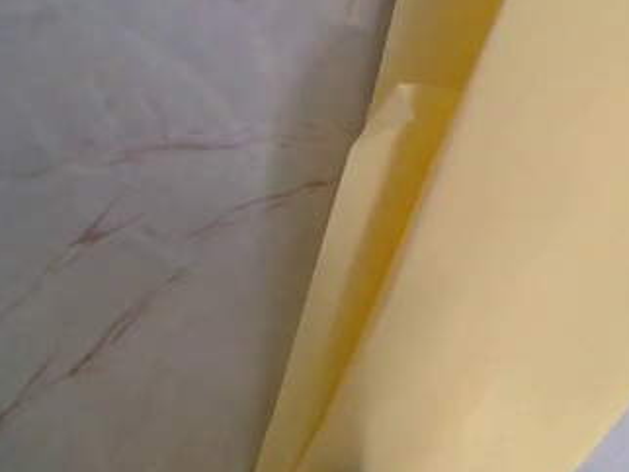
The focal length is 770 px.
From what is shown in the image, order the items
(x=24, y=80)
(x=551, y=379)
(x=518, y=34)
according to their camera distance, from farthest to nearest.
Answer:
(x=551, y=379), (x=518, y=34), (x=24, y=80)

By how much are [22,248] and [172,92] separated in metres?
0.018

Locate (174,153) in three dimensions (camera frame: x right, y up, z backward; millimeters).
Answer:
(-12, 7, -68)

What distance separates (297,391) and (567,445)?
53mm

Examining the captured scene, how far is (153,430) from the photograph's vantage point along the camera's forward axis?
7.6 cm

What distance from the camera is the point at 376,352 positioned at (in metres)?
0.086

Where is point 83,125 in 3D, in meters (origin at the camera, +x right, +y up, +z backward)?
(-0.019, 0.009, -0.063)

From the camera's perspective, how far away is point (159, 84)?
0.216ft

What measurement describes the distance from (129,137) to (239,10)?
15 mm

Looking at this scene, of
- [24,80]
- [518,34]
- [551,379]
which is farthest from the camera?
[551,379]

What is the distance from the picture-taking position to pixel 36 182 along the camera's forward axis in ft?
0.206

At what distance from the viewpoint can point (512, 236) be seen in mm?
92

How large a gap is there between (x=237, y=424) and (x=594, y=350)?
0.191 ft

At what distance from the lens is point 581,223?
99mm

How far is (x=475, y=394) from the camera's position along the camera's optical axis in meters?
0.098

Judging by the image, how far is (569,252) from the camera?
100 millimetres

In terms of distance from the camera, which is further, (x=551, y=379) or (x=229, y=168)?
(x=551, y=379)

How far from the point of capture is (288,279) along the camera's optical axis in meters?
0.079

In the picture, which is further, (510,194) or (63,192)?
(510,194)

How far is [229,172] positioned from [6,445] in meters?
0.031

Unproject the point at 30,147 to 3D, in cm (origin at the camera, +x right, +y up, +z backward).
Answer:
(-2.2, 0.7, -6.2)

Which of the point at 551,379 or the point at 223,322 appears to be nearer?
the point at 223,322
